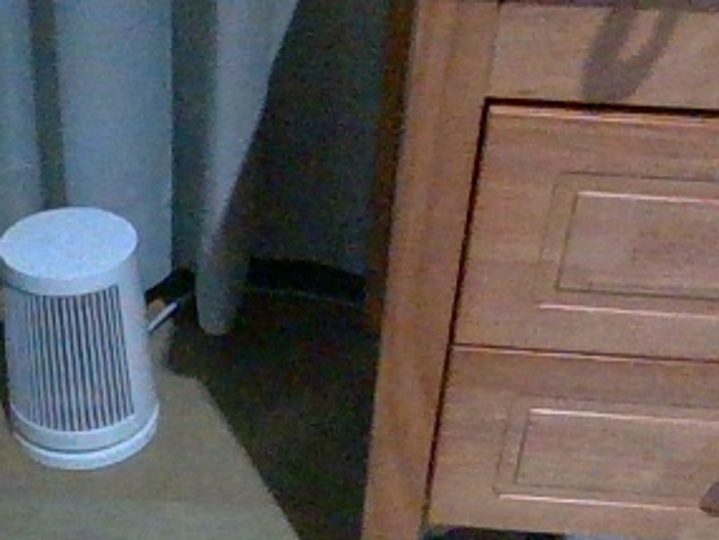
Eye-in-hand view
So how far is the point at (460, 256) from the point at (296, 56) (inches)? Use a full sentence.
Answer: From the point at (460, 256) to the point at (296, 56) it is 15.1 in.
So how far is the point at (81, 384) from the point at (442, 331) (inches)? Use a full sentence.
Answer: From the point at (81, 384) to the point at (442, 331) it is 14.6 in.
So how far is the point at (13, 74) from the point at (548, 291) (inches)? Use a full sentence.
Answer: From the point at (13, 74) to the point at (548, 291) it is 20.0 in.
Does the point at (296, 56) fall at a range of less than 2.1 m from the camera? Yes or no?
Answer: Yes
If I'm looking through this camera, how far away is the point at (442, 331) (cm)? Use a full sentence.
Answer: The point at (442, 331) is at a depth of 56.2 cm.
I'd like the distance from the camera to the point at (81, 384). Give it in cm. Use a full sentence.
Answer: Relative to the camera, the point at (81, 384) sits at a depth of 80.8 cm.
